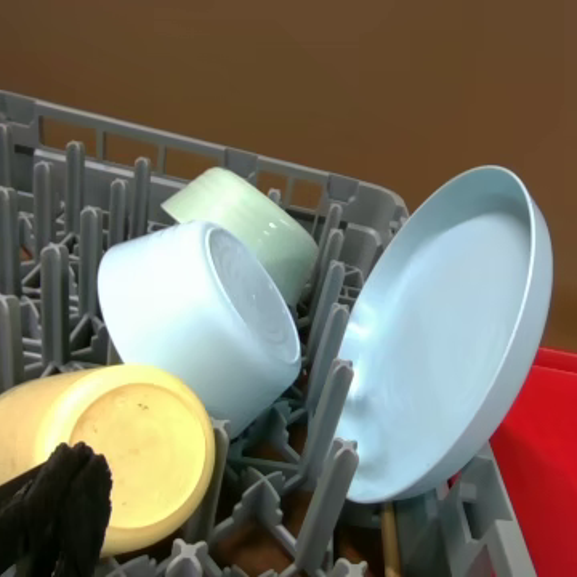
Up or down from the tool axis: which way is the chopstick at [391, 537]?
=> Down.
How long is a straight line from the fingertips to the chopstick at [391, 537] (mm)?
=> 194 mm.
